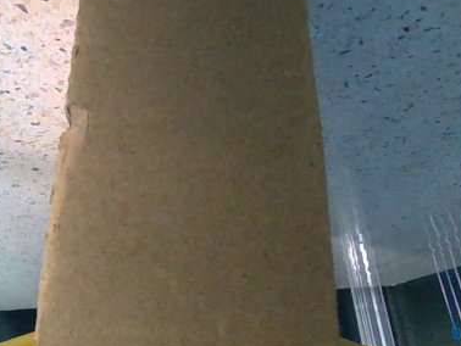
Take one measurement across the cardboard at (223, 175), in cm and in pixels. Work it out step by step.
Real size: about 4.1 cm
Opposite edges: (55, 175), (325, 175)
Size in the image = 325 - 55 = 270 px
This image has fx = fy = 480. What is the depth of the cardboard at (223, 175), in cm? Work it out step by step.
Distance from the camera = focal length * real size / size in the image = 480 * 4.1 / 270 = 7.3 cm
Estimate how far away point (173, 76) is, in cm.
7.8
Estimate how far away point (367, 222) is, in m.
0.37
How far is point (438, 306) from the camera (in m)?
0.69
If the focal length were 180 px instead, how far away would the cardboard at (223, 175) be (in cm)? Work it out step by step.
Distance from the camera = focal length * real size / size in the image = 180 * 4.1 / 270 = 2.7 cm
